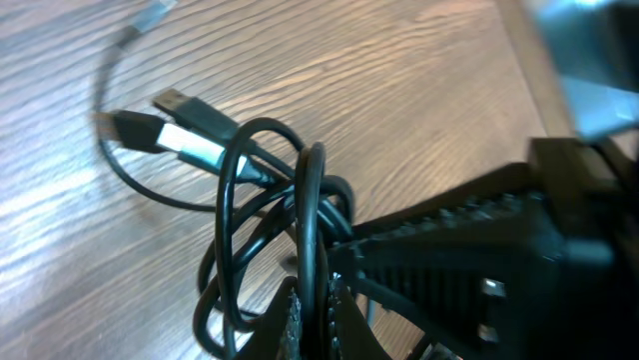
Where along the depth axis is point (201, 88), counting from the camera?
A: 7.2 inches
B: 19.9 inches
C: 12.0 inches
C

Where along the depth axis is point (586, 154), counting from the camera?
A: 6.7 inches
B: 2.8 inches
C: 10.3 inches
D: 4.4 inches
D

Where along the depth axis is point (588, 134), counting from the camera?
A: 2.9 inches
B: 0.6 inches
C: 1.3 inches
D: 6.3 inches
A

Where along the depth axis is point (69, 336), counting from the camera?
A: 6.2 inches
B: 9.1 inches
B

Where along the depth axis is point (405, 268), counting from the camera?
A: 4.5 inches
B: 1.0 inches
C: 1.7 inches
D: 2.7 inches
A

